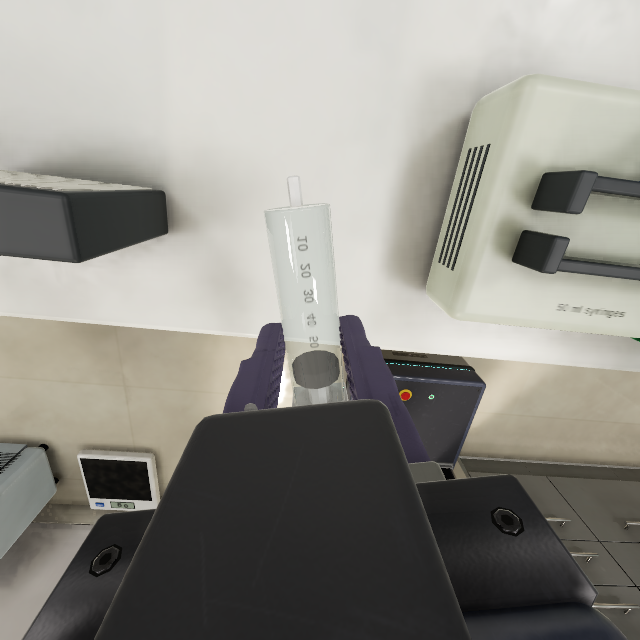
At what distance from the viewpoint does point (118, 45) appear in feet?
0.68

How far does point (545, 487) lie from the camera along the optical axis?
1383 millimetres

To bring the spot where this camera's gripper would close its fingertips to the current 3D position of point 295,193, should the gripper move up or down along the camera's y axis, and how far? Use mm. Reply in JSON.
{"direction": "up", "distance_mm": 64}

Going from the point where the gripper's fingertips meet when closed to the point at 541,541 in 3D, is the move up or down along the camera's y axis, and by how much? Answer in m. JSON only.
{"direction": "down", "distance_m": 0.027}

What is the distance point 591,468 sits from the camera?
161.2 cm

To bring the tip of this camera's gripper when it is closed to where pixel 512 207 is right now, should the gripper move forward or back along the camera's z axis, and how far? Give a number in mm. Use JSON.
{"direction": "forward", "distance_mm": 21}

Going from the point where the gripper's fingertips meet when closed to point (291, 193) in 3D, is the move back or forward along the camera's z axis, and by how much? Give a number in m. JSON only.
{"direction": "back", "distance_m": 0.031}

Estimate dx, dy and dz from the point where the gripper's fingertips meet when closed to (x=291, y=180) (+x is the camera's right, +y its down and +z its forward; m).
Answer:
(-0.008, -0.069, -0.033)

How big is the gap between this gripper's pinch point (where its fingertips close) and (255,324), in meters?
0.14

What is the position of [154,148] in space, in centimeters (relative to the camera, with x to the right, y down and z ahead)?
(-12.5, -12.9, 23.1)

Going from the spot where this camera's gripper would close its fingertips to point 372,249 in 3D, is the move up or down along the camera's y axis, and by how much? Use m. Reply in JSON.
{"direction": "up", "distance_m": 0.068}

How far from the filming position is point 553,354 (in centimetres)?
31.6

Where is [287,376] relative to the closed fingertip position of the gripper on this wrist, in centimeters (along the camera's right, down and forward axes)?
(-13.9, 24.3, 118.6)

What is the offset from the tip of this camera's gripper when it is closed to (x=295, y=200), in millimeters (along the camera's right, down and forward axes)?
(-7, -61, -30)

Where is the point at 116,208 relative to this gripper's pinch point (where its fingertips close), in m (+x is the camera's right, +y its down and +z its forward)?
(-0.116, -0.073, 0.012)

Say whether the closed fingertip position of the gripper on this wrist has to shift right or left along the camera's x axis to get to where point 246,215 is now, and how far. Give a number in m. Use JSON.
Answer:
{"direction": "left", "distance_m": 0.056}

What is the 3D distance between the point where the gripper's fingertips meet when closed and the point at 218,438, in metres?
0.12
